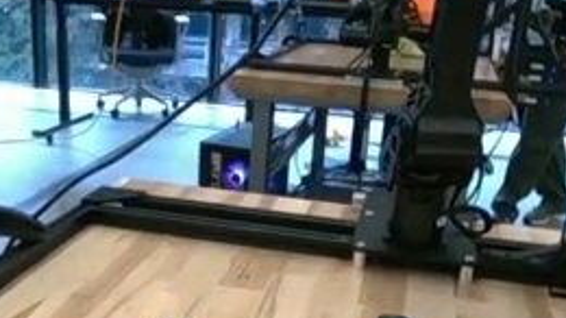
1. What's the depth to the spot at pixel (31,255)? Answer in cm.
68.2 cm
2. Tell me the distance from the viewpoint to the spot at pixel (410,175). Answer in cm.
73.1 cm
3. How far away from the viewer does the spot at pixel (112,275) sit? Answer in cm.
67.6 cm
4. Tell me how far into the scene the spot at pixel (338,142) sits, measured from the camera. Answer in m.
3.634 m
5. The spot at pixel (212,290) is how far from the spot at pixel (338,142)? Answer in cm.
299.7 cm
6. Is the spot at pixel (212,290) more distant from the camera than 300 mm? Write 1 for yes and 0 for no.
1
